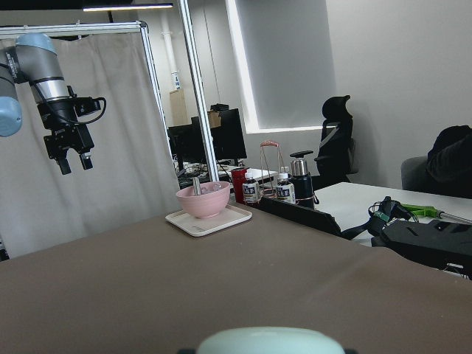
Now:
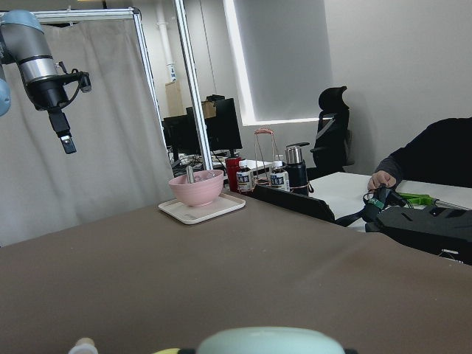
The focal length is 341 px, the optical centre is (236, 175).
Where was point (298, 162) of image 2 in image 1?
[303, 174]
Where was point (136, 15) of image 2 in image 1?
[143, 29]
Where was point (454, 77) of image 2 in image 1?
[457, 86]
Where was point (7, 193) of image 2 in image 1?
[16, 204]
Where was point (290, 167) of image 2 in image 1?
[296, 179]
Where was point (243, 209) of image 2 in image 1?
[249, 221]
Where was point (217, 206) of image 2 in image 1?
[224, 217]
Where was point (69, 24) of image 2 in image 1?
[78, 38]
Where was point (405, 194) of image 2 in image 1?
[410, 205]
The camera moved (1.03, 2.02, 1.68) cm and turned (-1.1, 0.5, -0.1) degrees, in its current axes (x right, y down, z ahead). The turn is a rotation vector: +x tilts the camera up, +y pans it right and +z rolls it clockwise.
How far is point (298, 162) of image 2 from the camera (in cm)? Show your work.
In image 1: (303, 174)
Lens distortion: small
With the camera's turn undone = (303, 174) rotated by (1.1, -0.5, 0.1) degrees = (300, 168)
Disparity in y = 168 - 162 = 6 px, too small to triangulate
Depth ≈ 118.3 cm
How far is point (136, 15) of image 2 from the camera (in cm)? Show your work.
In image 1: (143, 29)
Lens distortion: small
With the camera's turn undone = (143, 29) rotated by (1.1, -0.5, 0.1) degrees = (139, 21)
Disparity in y = 21 - 15 = 6 px, too small to triangulate
Depth ≈ 179.3 cm
